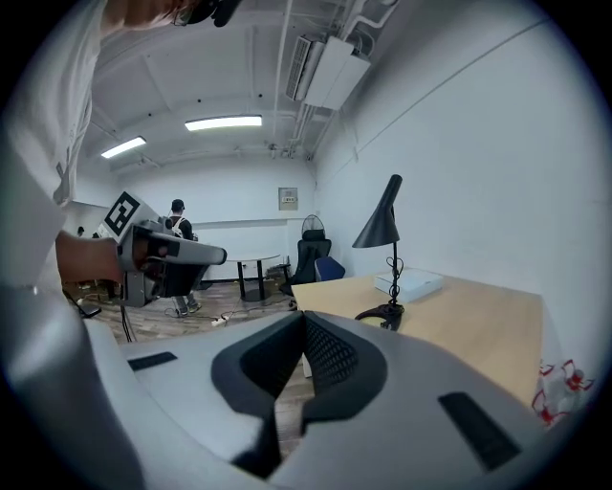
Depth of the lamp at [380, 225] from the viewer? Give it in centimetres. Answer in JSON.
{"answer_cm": 38.9}
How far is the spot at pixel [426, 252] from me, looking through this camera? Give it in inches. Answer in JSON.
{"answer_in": 36.0}
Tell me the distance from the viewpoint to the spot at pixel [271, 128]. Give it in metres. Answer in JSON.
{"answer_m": 2.290}
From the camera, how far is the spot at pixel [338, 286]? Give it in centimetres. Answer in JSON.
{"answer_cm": 81.0}
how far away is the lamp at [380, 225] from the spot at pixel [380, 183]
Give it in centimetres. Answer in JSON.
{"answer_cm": 124.6}
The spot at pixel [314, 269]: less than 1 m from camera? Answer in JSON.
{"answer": false}
